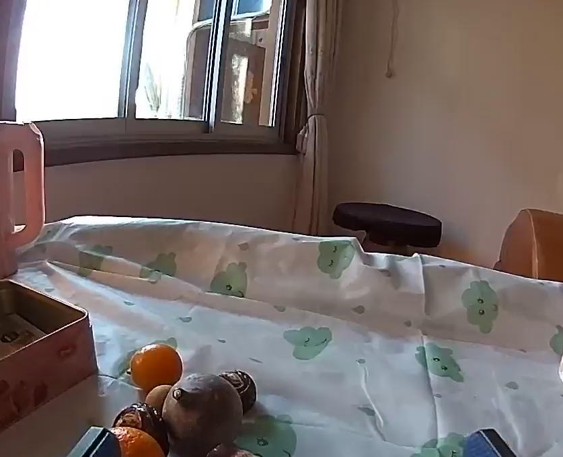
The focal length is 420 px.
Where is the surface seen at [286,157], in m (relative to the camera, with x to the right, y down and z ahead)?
(0.030, -0.421, 2.419)

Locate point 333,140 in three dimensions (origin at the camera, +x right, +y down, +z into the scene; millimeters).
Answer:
(337, -583, 2662)

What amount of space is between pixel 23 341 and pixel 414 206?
239.0 cm

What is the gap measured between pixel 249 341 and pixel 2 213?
1.239 ft

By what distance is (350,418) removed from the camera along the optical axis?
0.853ft

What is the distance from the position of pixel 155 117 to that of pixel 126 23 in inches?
17.31

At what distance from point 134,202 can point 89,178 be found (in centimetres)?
23.9

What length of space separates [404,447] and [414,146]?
7.890ft

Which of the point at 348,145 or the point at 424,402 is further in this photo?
the point at 348,145

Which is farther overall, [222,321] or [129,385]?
[222,321]

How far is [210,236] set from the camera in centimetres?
50.7

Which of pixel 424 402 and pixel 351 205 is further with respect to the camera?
pixel 351 205

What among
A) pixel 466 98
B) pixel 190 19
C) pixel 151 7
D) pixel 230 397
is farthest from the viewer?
pixel 466 98

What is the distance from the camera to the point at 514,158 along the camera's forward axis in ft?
6.933

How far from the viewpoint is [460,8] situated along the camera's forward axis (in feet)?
7.030

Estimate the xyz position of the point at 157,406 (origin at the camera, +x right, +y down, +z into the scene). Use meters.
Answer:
(-0.078, 0.108, 0.231)

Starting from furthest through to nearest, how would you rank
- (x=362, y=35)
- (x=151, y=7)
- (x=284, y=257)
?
1. (x=362, y=35)
2. (x=151, y=7)
3. (x=284, y=257)

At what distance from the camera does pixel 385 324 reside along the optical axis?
16.10 inches

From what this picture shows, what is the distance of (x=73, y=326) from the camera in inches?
10.56

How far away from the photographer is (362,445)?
23.0cm

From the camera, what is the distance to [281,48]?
229.3 cm

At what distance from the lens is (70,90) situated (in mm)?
1325

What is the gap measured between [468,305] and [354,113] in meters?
2.342
